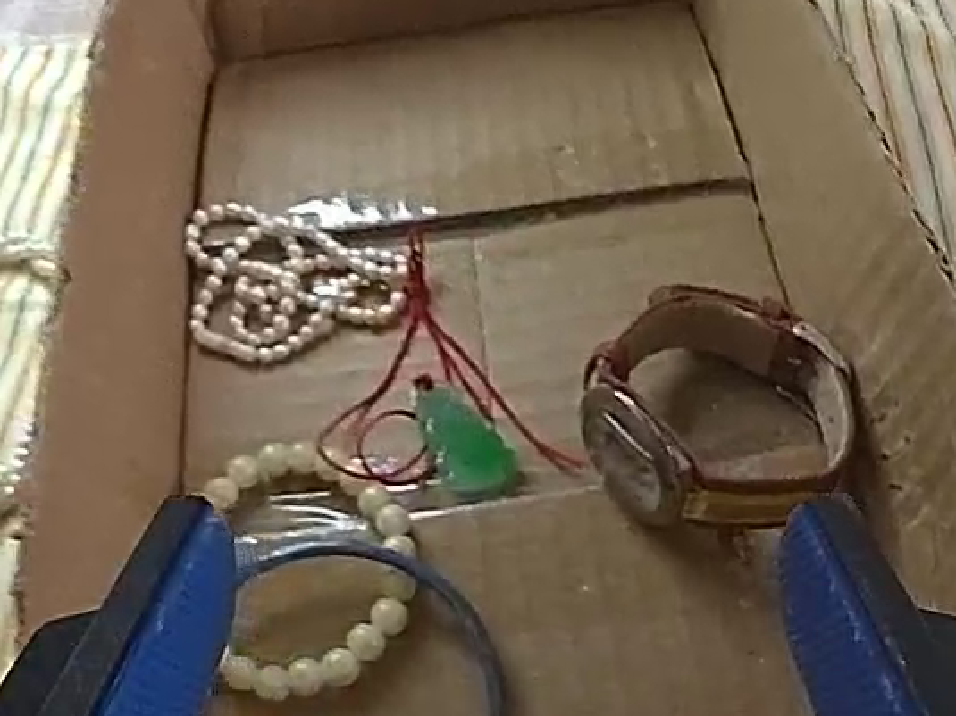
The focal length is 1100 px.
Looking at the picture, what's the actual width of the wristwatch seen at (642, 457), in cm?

I'd estimate 6.1 cm.

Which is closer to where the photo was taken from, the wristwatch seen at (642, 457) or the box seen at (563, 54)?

It's the wristwatch.

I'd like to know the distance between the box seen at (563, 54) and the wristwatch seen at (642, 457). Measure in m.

Just about 0.141 m.

